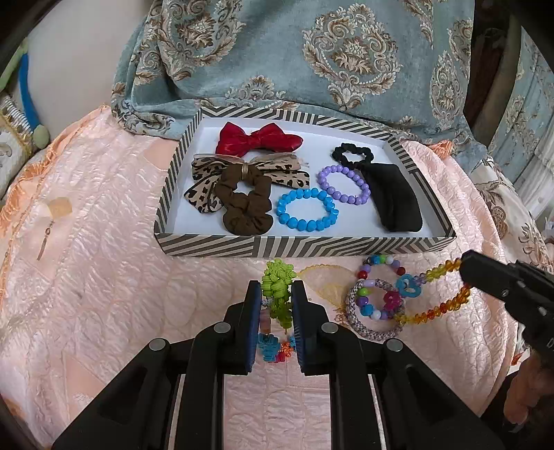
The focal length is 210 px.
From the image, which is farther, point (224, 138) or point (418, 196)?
point (418, 196)

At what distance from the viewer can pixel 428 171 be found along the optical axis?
1.133 ft

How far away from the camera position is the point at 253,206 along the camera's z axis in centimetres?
18.9

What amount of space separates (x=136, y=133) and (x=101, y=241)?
233mm

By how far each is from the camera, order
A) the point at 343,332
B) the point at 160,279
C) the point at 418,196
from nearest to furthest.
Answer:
1. the point at 343,332
2. the point at 160,279
3. the point at 418,196

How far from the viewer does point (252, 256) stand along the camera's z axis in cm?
17.9

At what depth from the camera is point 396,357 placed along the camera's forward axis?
5.7 centimetres

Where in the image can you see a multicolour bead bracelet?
(377,263)

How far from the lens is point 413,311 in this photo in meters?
0.170

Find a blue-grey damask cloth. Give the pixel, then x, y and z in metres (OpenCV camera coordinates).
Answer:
(312,52), at (0.065, -0.335, 0.286)

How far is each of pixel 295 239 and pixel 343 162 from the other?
17.6 centimetres

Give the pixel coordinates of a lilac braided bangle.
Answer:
(367, 329)

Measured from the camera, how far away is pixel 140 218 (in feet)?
0.609

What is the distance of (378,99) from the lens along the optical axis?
0.343m

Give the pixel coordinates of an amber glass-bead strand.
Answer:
(440, 301)

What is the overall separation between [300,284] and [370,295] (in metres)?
0.104

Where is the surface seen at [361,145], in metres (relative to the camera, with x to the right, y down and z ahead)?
(0.146, -0.151, 0.329)

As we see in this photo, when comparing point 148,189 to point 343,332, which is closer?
point 343,332

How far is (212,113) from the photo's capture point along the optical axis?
10.71 inches

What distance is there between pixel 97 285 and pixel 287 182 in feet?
0.710

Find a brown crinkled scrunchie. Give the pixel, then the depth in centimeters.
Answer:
(242, 204), 18.9 centimeters

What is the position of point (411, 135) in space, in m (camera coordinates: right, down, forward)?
(0.284, -0.207, 0.352)

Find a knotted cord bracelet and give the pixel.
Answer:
(277, 294)
